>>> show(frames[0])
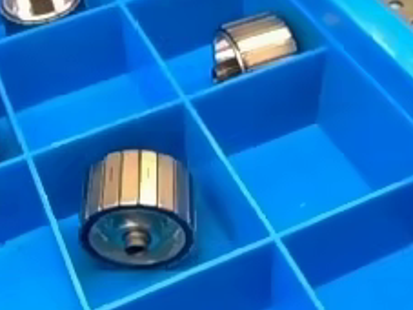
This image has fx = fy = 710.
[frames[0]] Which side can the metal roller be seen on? left
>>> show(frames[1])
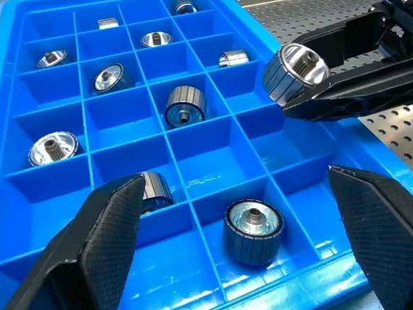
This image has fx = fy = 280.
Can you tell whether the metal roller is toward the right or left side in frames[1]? right
